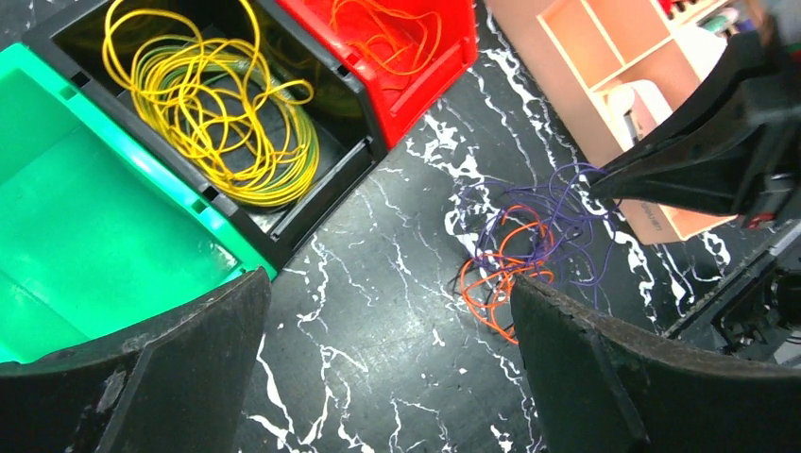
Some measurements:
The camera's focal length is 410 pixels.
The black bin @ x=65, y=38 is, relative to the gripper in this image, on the left.
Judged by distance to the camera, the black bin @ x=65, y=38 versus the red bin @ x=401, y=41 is closer.
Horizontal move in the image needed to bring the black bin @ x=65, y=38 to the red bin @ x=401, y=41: right.
